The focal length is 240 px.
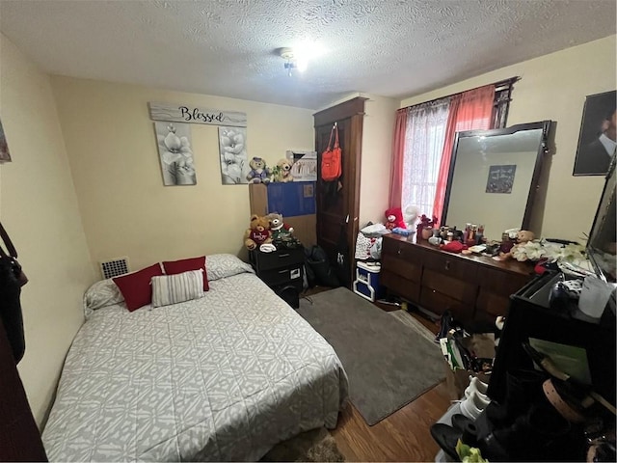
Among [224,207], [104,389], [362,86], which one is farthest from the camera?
[224,207]

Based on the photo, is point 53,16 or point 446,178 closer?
point 53,16

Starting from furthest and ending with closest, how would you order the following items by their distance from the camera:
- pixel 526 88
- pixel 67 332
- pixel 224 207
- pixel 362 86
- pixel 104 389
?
pixel 224 207 > pixel 362 86 > pixel 526 88 > pixel 67 332 > pixel 104 389

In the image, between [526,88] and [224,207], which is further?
[224,207]

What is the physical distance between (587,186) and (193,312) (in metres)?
2.90

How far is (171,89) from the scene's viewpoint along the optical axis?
88.0 inches

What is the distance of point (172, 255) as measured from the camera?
99.6 inches

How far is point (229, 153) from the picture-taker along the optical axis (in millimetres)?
2607

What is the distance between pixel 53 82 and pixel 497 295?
12.3 feet

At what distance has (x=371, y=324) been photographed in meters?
2.30

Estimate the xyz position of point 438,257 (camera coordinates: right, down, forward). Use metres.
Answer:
(1.13, 0.22, 2.10)

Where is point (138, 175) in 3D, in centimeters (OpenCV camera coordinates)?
(-160, -53, 226)

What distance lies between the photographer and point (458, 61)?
69.5 inches

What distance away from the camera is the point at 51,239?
1501mm

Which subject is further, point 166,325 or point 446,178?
point 446,178

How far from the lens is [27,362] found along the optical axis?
106cm

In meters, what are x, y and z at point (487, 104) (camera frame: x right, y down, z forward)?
(1.49, -1.06, 2.00)

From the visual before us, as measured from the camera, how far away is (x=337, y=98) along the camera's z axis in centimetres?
260

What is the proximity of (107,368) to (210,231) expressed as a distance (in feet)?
5.19

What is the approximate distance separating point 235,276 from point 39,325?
1357mm

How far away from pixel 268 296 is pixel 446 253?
1543 mm

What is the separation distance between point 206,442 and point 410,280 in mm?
2030

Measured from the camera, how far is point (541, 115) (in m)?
1.77
